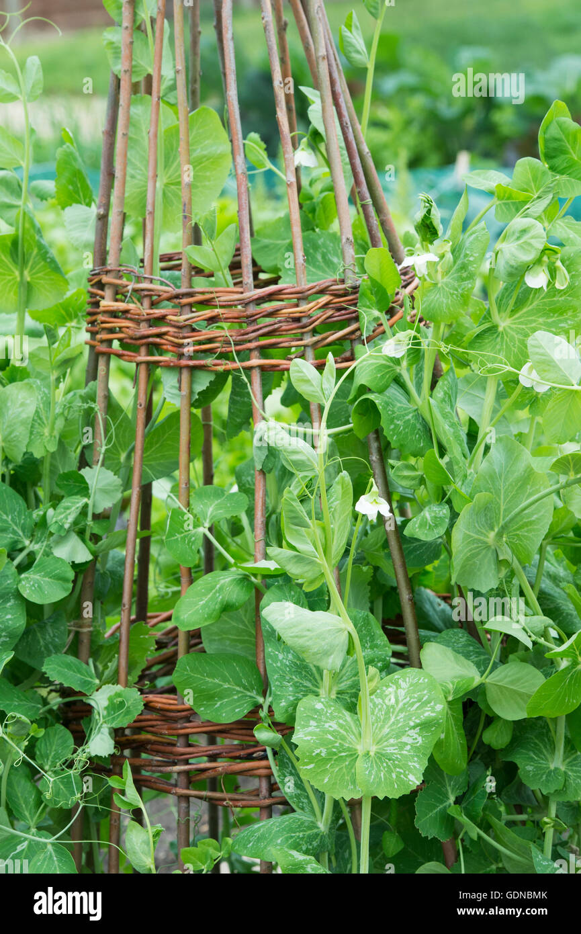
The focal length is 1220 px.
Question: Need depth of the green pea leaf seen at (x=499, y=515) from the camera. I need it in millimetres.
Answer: ~866 mm

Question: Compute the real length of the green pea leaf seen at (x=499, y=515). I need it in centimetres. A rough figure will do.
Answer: ~10 cm

